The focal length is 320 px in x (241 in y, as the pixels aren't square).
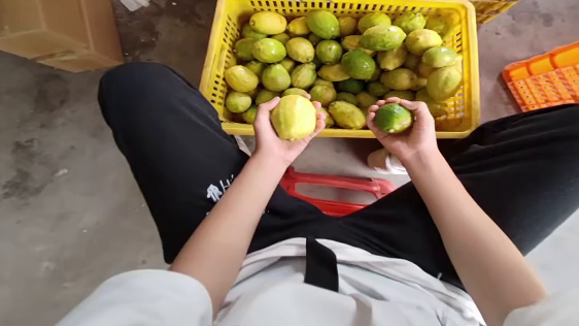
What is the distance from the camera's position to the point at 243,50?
62.9 cm

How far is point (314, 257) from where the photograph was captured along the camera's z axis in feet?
1.169

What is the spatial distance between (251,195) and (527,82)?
719mm

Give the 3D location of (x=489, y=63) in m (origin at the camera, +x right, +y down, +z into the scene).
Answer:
(0.518, -0.331, 0.740)

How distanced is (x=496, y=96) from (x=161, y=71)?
2.545ft

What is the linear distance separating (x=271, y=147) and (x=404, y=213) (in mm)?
197

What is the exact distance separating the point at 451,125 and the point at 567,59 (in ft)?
0.963

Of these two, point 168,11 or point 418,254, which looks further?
point 168,11

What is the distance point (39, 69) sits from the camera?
2.883ft

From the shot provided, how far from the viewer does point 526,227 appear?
1.249 feet

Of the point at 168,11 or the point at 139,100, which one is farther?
the point at 168,11

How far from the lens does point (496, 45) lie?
0.726m

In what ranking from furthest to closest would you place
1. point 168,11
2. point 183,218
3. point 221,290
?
point 168,11 > point 183,218 > point 221,290

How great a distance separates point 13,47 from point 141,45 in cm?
28.2

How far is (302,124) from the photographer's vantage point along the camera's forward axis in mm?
408

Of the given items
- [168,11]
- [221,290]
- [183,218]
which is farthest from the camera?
[168,11]

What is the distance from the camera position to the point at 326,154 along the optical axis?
2.661 feet

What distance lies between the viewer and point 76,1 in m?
0.684

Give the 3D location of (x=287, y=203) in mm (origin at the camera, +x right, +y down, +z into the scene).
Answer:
(-1, 65, 466)

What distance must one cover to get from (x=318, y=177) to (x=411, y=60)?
391 mm

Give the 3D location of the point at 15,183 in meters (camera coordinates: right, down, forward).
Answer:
(-0.723, 0.055, 0.951)

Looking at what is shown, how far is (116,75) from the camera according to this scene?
1.278 feet
